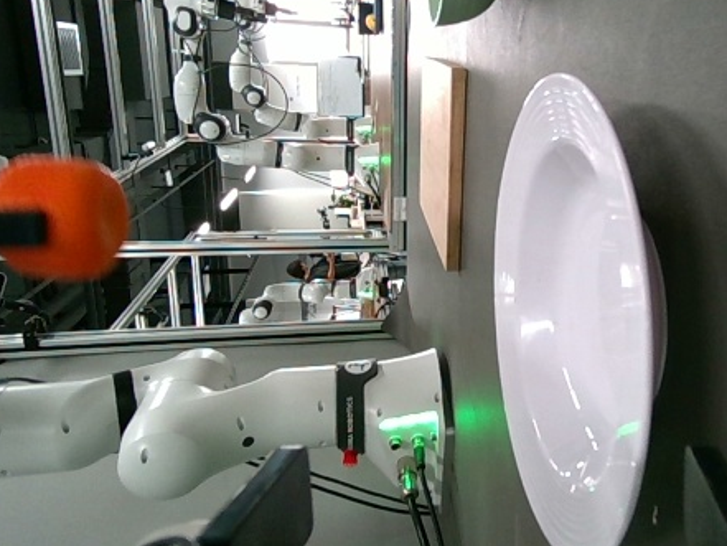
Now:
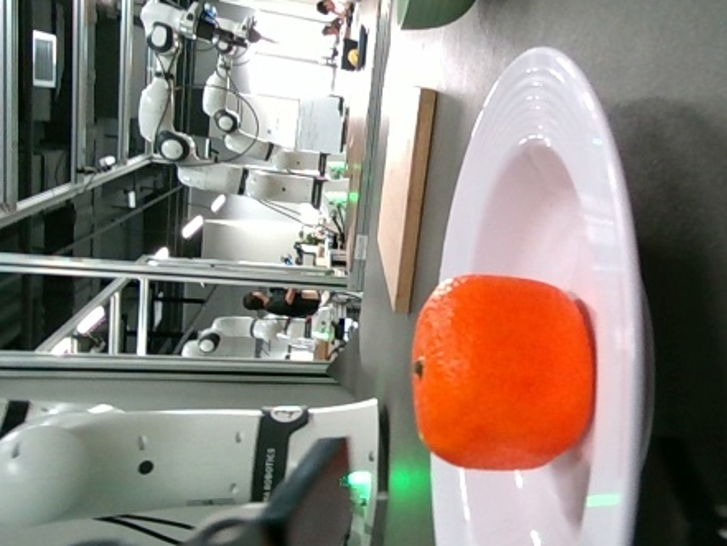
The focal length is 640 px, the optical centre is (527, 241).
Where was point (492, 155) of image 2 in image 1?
[530, 148]
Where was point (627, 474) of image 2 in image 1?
[644, 373]
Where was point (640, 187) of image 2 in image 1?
[648, 172]
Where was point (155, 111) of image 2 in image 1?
[189, 94]
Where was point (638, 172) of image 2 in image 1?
[646, 160]
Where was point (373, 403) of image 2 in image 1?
[432, 352]
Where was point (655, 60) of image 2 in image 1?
[652, 74]
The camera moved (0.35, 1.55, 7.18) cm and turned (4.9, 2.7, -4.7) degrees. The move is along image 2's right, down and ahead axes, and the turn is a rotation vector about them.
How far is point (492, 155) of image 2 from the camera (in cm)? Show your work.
In image 1: (530, 148)
Lens distortion: small
With the camera's turn undone = (530, 148) rotated by (-4.9, -2.7, 4.7) degrees = (505, 203)
Parallax in y = 203 − 155 = 48 px
Pixels from centre = 203 − 241 = -38 px
Depth = (focal length × move down − pixels from centre × move ahead) / parallax = (640 × 1.55 − (-38) × 7.18) / 48 = (992 − (-272.84)) / 48 = 1264.84 / 48 = 26.4 cm
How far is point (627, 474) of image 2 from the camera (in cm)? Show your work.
In image 1: (644, 373)
Lens distortion: small
With the camera's turn undone = (644, 373) rotated by (-4.9, -2.7, 4.7) degrees = (602, 438)
Parallax in y = 438 − 474 = -36 px
Pixels from centre = 438 − 241 = 197 px
Depth = (focal length × move down − pixels from centre × move ahead) / parallax = (640 × 1.55 − 197 × 7.18) / (-36) = (992 − 1414.46) / (-36) = -422.46 / (-36) = 11.7 cm
